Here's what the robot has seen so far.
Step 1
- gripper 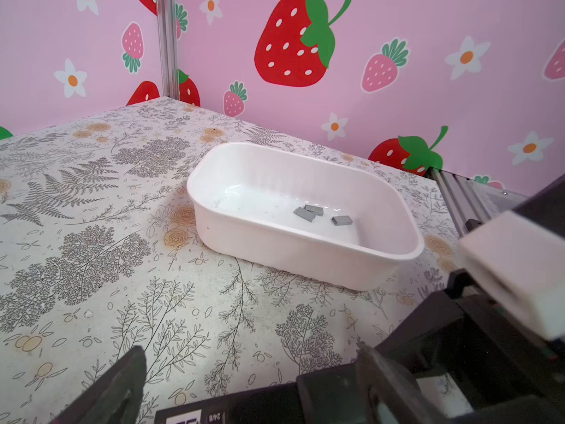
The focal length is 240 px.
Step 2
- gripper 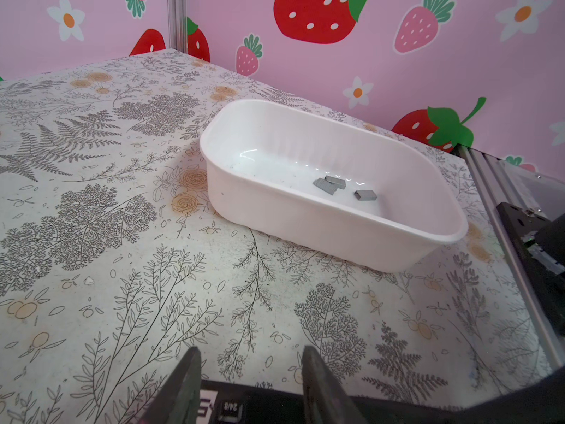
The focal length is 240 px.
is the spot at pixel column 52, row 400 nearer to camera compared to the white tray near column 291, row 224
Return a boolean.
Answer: True
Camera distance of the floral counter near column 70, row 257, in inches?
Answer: 6.5 in.
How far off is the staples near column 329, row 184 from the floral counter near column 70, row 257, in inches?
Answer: 11.1 in.
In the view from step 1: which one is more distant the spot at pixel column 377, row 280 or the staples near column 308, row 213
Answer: The staples near column 308, row 213.
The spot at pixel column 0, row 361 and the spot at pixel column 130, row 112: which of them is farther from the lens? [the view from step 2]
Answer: The spot at pixel column 130, row 112.
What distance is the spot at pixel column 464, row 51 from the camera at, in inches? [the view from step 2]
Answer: 19.4 in.
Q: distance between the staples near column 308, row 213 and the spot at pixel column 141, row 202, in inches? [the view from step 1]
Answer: 9.0 in.
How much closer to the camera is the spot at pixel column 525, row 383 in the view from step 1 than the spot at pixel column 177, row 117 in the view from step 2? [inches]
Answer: 9.2 in.
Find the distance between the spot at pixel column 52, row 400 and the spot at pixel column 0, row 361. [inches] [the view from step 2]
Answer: 1.6 in.
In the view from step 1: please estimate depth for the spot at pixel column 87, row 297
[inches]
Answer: 7.3 in.
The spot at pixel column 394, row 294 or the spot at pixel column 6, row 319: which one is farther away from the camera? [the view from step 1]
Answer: The spot at pixel column 394, row 294.
